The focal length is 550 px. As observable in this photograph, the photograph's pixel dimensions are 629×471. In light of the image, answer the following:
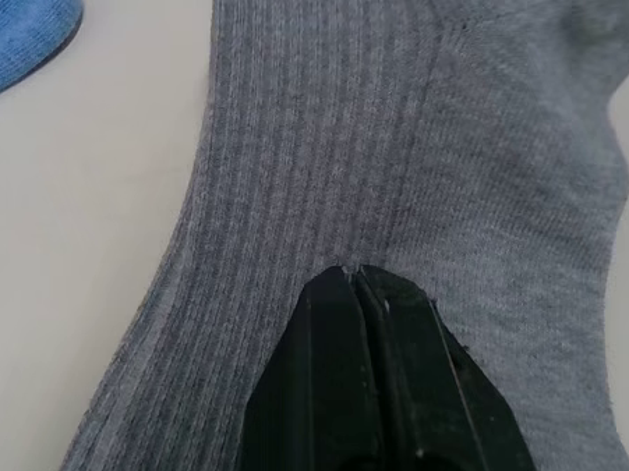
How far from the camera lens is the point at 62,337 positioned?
3.87 inches

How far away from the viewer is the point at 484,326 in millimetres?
90

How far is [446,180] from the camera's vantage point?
0.330 feet

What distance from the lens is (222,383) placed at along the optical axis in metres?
0.083

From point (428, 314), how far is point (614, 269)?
47 mm

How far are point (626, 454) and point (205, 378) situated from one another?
6.5 cm

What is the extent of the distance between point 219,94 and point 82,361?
56 millimetres

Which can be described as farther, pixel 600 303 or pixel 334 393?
pixel 600 303

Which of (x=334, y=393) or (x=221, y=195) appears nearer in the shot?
(x=334, y=393)

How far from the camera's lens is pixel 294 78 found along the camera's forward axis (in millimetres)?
107

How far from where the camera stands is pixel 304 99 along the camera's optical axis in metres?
0.105

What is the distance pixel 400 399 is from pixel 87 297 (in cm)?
6.8

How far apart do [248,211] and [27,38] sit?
9.1 centimetres

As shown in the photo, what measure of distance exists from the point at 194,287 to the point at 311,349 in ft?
0.105

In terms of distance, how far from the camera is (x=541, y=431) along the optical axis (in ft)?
0.269

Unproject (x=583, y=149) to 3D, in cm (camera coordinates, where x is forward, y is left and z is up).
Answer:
(10.2, -5.0, 1.6)

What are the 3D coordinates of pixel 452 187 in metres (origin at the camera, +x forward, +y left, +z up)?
(0.100, -0.025, 0.009)

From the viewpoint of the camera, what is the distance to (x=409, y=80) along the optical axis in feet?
0.348

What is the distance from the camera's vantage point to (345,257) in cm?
9.6

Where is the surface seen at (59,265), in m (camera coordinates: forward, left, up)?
(0.107, 0.051, -0.006)

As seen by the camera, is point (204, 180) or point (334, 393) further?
point (204, 180)
